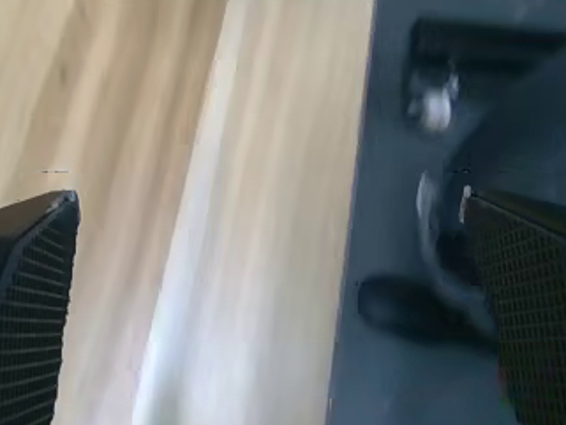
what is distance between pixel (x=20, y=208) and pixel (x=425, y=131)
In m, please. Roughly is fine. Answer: Estimated: 0.94 m.
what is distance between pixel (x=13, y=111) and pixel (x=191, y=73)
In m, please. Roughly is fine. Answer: Estimated: 0.06 m.
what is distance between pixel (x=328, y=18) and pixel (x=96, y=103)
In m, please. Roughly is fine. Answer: Estimated: 0.09 m.
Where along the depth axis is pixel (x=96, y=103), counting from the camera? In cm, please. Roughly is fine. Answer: The camera is 23 cm from pixel (x=96, y=103).
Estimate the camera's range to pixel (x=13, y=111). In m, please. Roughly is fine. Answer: 0.22 m from the camera.
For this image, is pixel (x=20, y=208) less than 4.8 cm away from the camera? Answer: no
